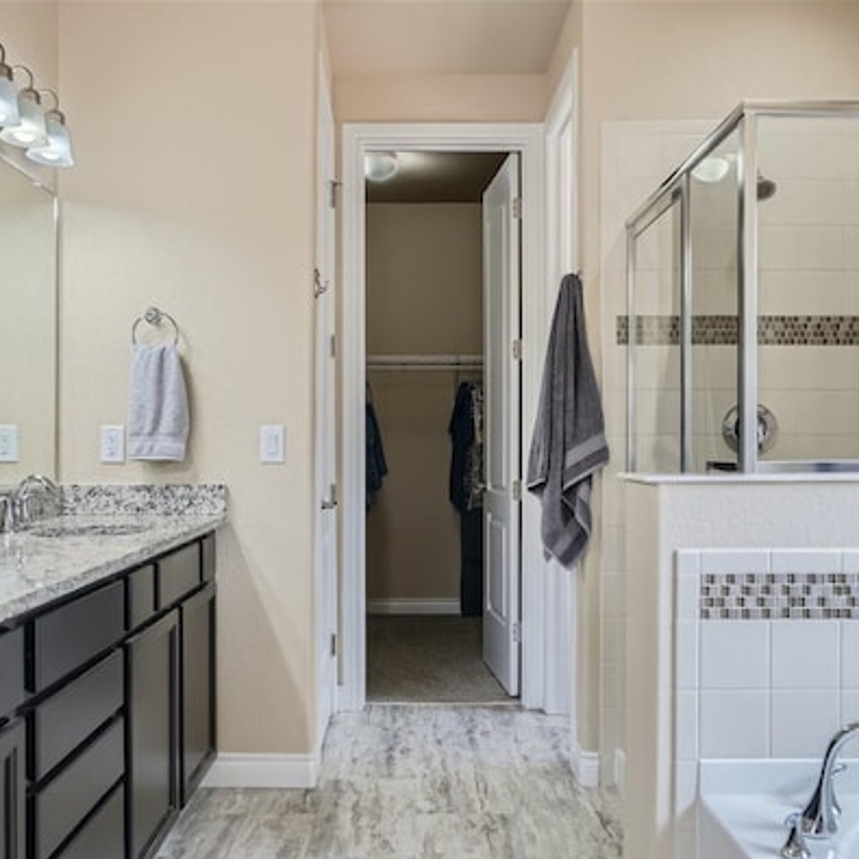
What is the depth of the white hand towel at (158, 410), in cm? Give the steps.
Opposite edges: (158, 344), (158, 462)
True size ≈ 38.2 cm
Apparent size = 462 - 344 = 118 px
Focal length ≈ 780 px
Distance from the camera = focal length * true size / apparent size = 780 * 38.2 / 118 = 252.5 cm
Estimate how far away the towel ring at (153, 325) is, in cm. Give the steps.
Opposite edges: (130, 331), (181, 331)
True size ≈ 17.0 cm
Apparent size = 181 - 130 = 51 px
Distance from the camera = focal length * true size / apparent size = 780 * 17.0 / 51 = 260.0 cm
